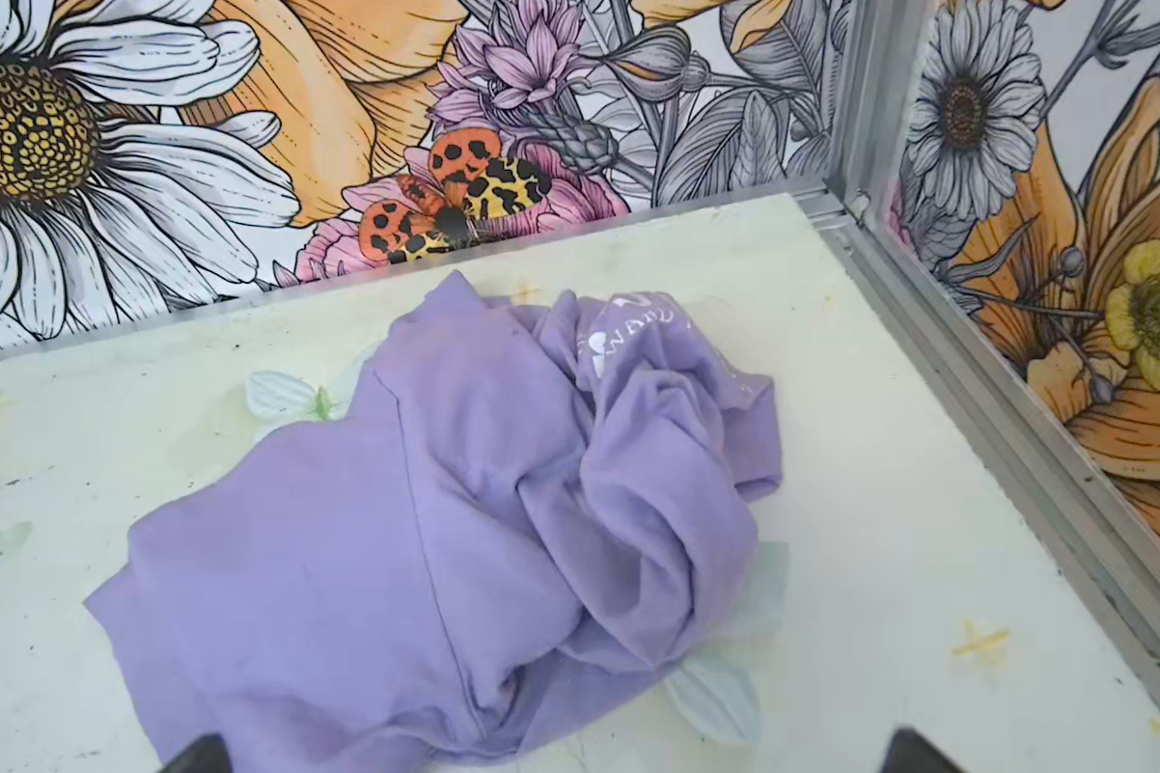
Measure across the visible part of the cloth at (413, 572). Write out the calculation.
Real size ≈ 28.7 cm
Endpoints: (155, 746), (726, 363)
Size in the image = sqrt((726 - 155)^2 + (746 - 363)^2) = 688 px
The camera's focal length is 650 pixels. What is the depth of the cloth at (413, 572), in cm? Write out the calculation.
Distance from the camera = focal length * real size / size in the image = 650 * 28.7 / 688 = 27.1 cm
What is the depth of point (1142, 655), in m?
0.24
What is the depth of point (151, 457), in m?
0.39
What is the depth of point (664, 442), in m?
0.23
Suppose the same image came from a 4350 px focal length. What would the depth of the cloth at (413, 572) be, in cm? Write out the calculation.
Distance from the camera = focal length * real size / size in the image = 4350 * 28.7 / 688 = 181.5 cm
